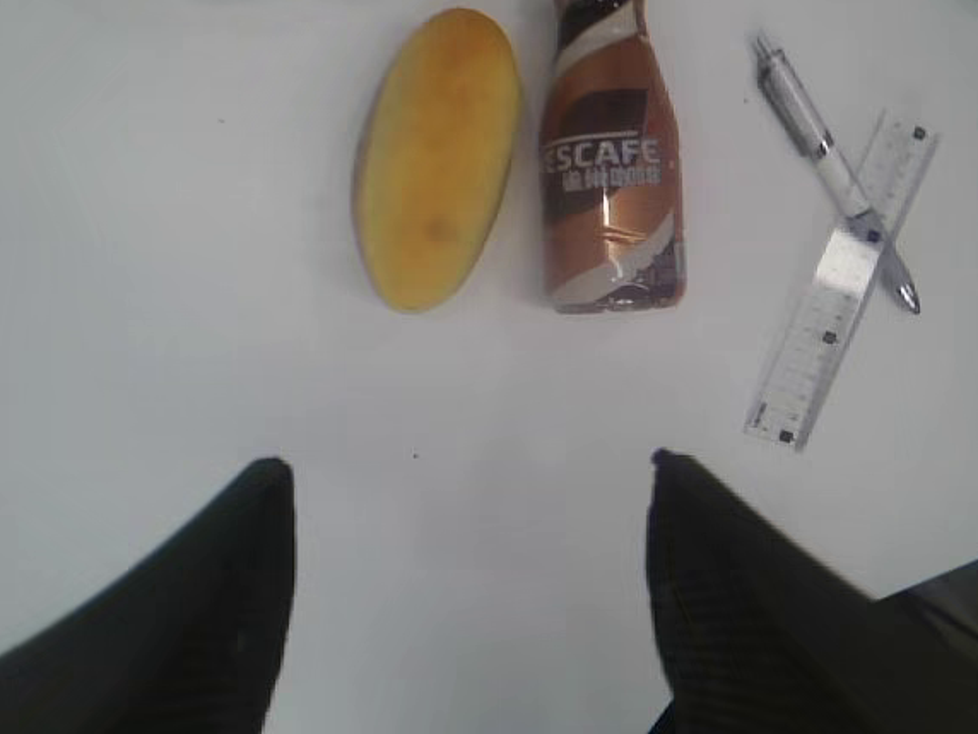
Prompt: distance from fingertips to the ruler? Use cm. Tell me briefly.
Response: approx 31.3 cm

